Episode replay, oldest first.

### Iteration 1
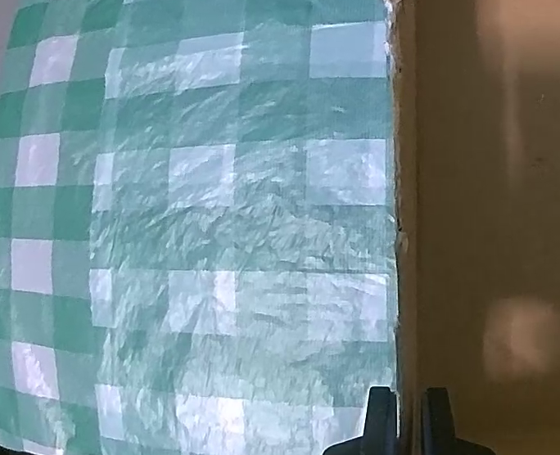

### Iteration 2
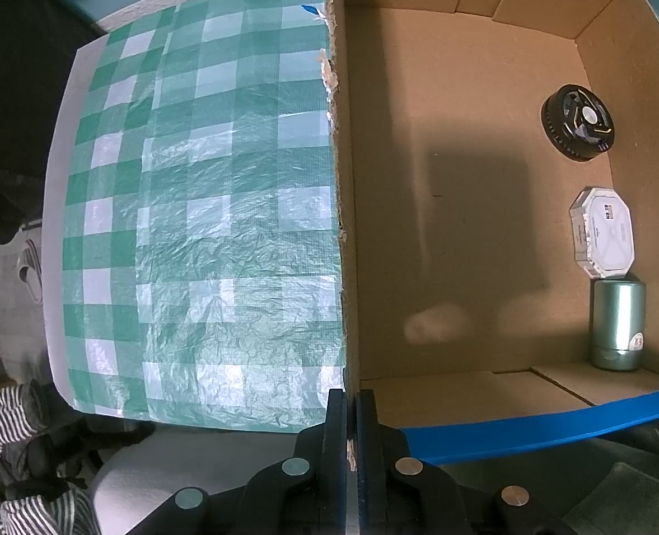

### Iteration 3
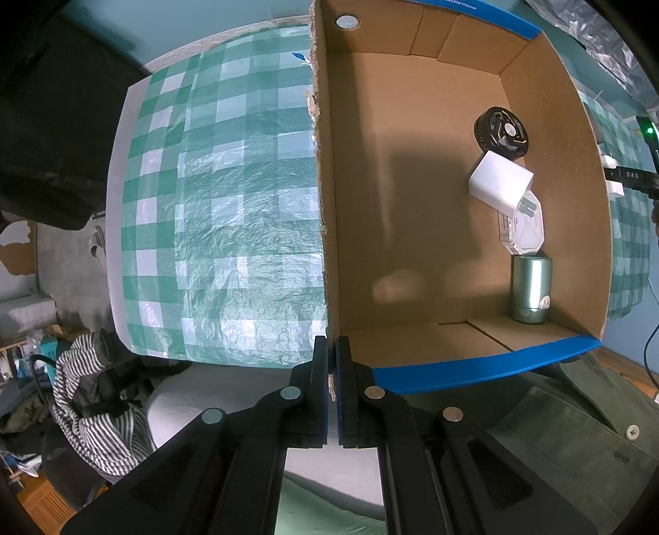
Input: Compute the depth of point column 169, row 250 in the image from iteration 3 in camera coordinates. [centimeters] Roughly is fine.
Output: 23 cm
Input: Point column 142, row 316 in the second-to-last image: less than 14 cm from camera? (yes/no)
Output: No
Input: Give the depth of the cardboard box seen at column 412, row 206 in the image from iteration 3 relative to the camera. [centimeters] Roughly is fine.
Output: 21 cm
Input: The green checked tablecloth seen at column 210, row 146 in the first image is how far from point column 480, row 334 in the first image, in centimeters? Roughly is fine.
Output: 15 cm
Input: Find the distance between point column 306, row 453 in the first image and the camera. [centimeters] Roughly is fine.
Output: 22 cm
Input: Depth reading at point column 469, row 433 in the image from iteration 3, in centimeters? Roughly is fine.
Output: 5 cm
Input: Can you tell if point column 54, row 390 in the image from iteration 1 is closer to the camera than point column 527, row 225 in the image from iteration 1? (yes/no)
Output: No
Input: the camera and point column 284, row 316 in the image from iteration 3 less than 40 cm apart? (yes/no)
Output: Yes
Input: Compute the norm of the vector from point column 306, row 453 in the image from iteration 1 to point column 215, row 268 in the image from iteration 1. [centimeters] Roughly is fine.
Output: 10 cm
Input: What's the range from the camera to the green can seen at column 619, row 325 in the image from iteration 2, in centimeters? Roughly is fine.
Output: 17 cm
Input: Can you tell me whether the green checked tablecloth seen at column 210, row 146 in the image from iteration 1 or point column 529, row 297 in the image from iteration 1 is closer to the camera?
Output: Point column 529, row 297 in the image from iteration 1
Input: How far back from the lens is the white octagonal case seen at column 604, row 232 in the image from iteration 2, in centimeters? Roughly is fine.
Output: 19 cm
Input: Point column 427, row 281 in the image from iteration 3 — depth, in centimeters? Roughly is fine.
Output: 22 cm
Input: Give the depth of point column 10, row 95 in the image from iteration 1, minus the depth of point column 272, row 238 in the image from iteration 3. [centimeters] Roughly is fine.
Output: 6 cm
